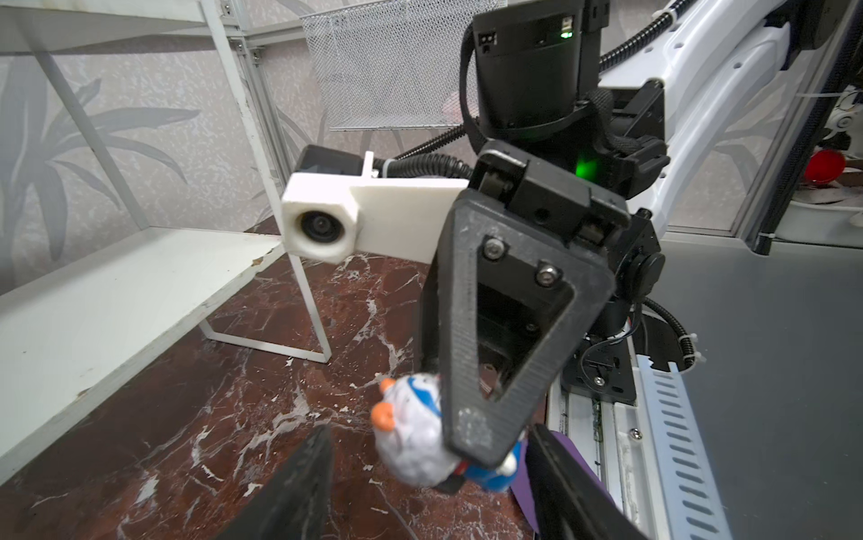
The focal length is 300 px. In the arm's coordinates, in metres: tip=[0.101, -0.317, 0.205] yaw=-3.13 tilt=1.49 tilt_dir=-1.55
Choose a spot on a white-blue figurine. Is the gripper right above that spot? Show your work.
White-blue figurine: at (410, 434)
Where the gripper would land: (427, 444)
Gap right in the picture ≈ -0.003 m
Gap up in the picture ≈ -0.006 m (measured parallel to the ground, though from here the point appears above the landing spot)
Picture right, in the arm's axes = (cos(yaw), sin(yaw)) = (cos(-3.13), sin(-3.13)) = (-1.000, -0.012)
Picture up, in the arm's axes = (-sin(yaw), cos(yaw)) = (0.012, -1.000)
Move = gap right × picture right + gap up × picture up = -0.003 × (-1.000, -0.012) + (-0.006) × (0.012, -1.000) = (0.003, 0.006) m
Target = tip + move = (0.101, -0.317) + (0.003, 0.006) = (0.104, -0.311) m
Length of the move = √(0.003² + 0.006²) = 0.007 m
Lined up (within 0.02 m)? 0.007 < 0.02, so yes
